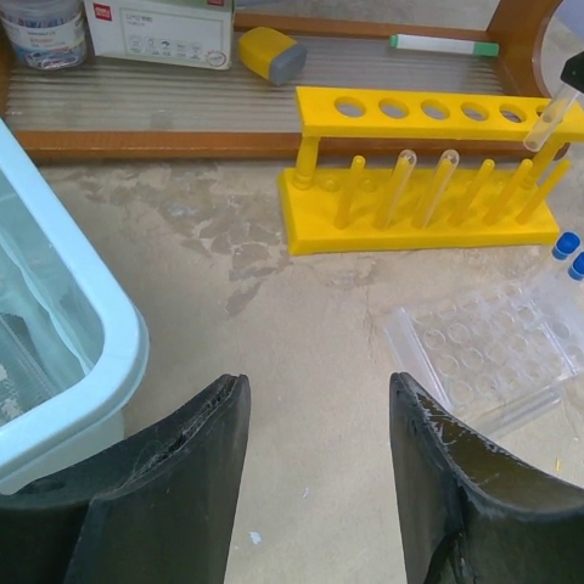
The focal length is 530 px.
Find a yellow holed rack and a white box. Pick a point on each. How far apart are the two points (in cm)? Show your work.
Yellow holed rack: at (353, 215), depth ~ 40.4 cm
White box: at (159, 31), depth ~ 41.8 cm
Difference in the image plane ~ 21.7 cm
Depth difference = 41.8 - 40.4 = 1.4 cm
Straight-line distance = sqrt(difference in the image plane**2 + depth difference**2) = sqrt(21.7**2 + 1.4**2) = 21.7 cm
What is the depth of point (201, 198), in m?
0.40
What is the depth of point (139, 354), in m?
0.18
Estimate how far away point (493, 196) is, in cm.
45.1
